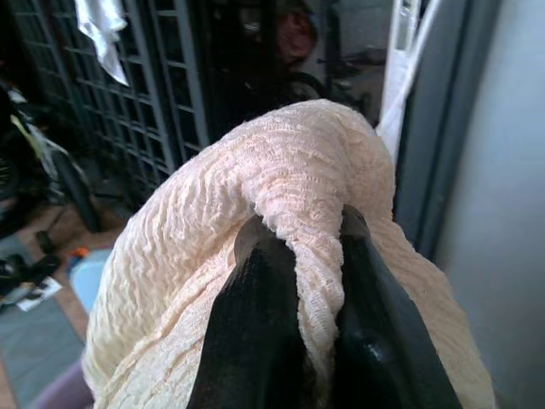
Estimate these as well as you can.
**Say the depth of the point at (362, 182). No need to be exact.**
around 4 inches

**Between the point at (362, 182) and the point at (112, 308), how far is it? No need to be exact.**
around 4 inches

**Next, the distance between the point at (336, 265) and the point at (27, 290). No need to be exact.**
around 59 inches

